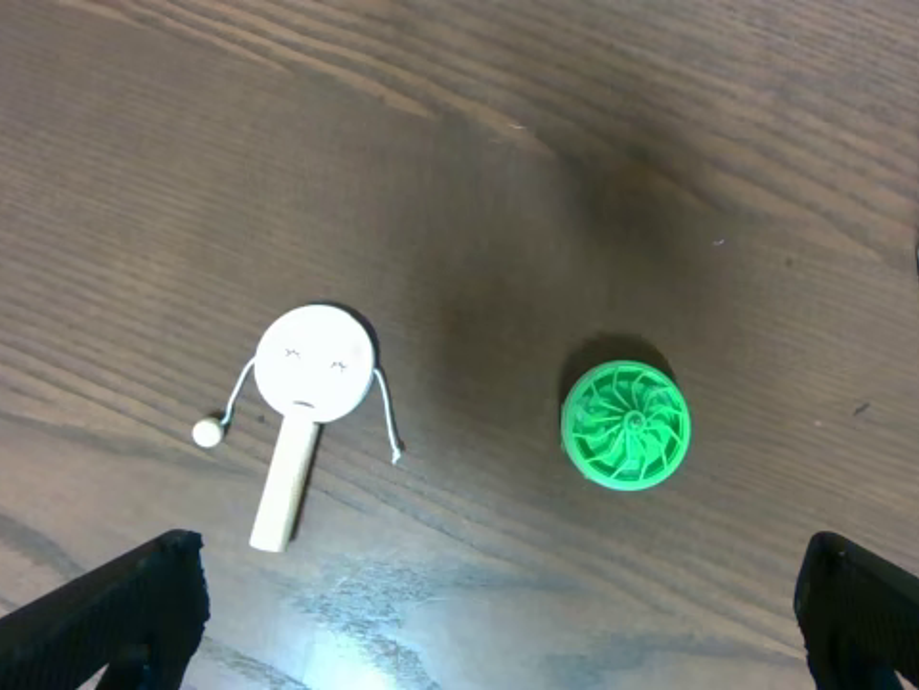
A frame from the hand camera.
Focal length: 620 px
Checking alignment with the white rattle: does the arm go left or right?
left

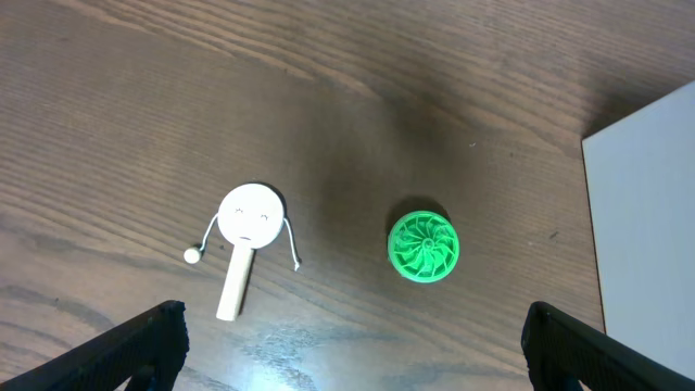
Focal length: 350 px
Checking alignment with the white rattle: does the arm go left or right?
left

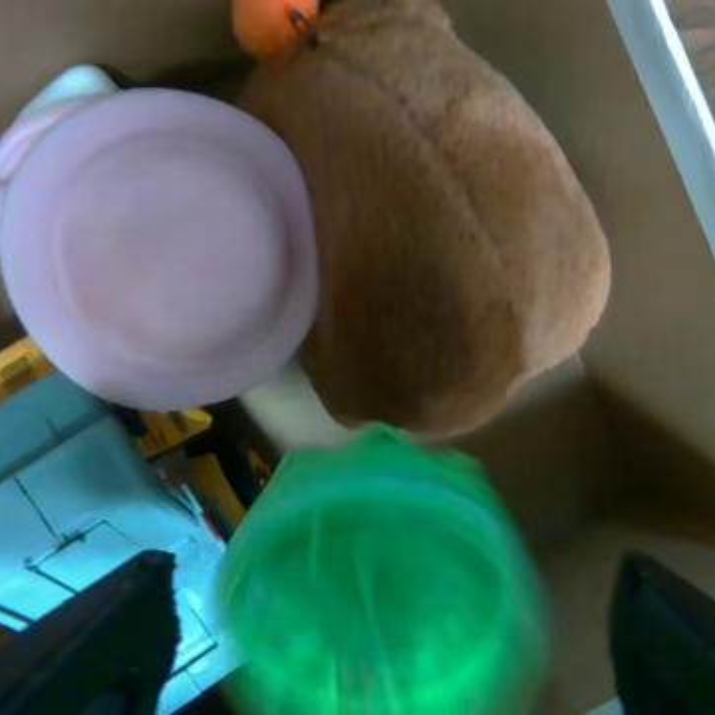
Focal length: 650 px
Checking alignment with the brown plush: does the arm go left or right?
right

